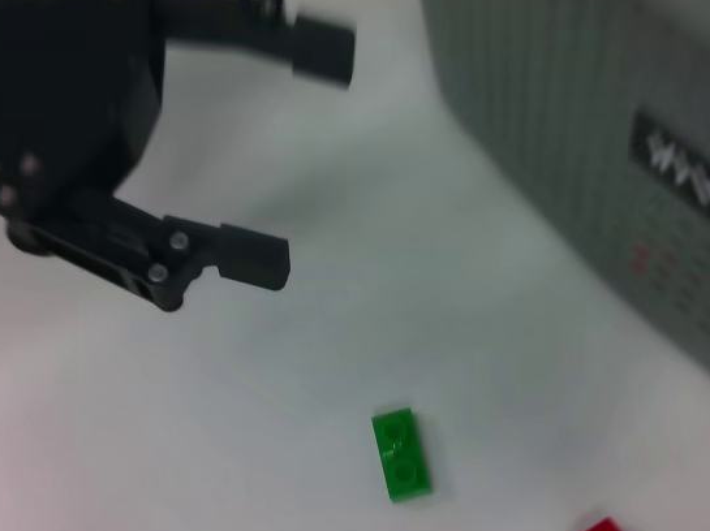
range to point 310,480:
30.3 centimeters.
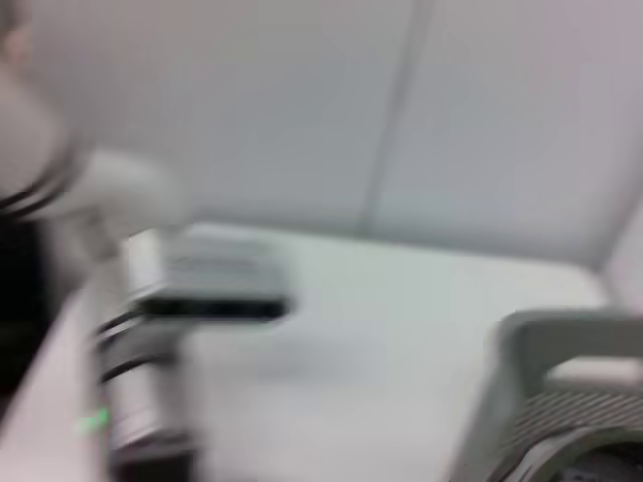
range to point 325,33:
63.3 centimeters.
